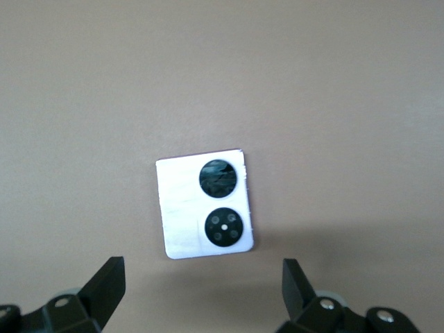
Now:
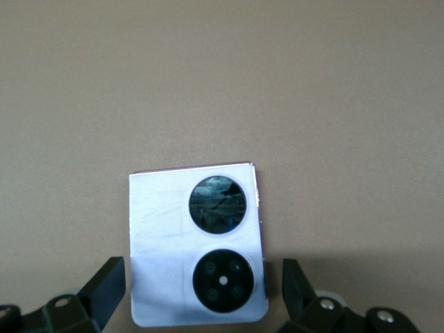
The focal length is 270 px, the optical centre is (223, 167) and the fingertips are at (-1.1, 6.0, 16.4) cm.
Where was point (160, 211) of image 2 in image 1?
[180, 185]
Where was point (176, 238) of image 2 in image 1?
[192, 202]
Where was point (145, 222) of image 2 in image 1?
[170, 192]
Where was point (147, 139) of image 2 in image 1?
[164, 133]
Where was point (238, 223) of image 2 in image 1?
[232, 190]
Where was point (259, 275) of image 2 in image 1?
[247, 222]
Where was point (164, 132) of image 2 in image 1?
[176, 128]
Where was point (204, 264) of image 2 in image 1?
[211, 217]
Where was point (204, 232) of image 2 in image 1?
[210, 197]
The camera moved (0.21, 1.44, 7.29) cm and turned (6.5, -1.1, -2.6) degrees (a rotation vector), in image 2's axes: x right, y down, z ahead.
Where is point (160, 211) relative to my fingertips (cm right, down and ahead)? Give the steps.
Match in image 1: (180, 185)
Lens distortion: small
With the camera's turn undone = (180, 185) rotated by (-6.5, 1.1, 2.6) degrees = (183, 214)
Disparity in x = 183 - 160 = 23 px
Pixels from centre = 183 - 223 = -40 px
Depth = (focal length * move right - pixels from centre * move ahead) / disparity = (270 * 0.21 - (-40) * 7.29) / 23 = (56.7 - (-291.6)) / 23 = 348.3 / 23 = 15.1 cm
Right of the camera = (x - centre x) * depth / focal length = (160 - 223) * 15.1 / 270 = -3.5 cm
Down from the camera = (y - centre y) * depth / focal length = (211 - 167) * 15.1 / 270 = 2.5 cm
Offset = (right, down, depth) - fingertips = (-3.5, 2.5, 15.1) - (-1.1, 6.0, 16.4) = (-2.4, -3.5, -1.3) cm
If I closed now, would that point be between the fingertips? no
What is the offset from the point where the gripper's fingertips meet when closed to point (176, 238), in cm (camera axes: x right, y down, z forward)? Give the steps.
Match in image 1: (192, 202)
Lens distortion: small
With the camera's turn undone = (192, 202) rotated by (-6.5, 1.1, 2.6) degrees = (194, 232)
Disparity in x = 194 - 176 = 18 px
Pixels from centre = 194 - 223 = -29 px
Depth = (focal length * move right - pixels from centre * move ahead) / disparity = (270 * 0.21 - (-29) * 7.29) / 18 = (56.7 - (-211.41)) / 18 = 268.11 / 18 = 14.9 cm
Right of the camera = (x - centre x) * depth / focal length = (176 - 223) * 14.9 / 270 = -2.6 cm
Down from the camera = (y - centre y) * depth / focal length = (238 - 167) * 14.9 / 270 = 3.9 cm
Offset = (right, down, depth) - fingertips = (-2.6, 3.9, 14.9) - (-1.1, 6.0, 16.4) = (-1.5, -2.1, -1.5) cm
If I closed now, would that point be between the fingertips? no
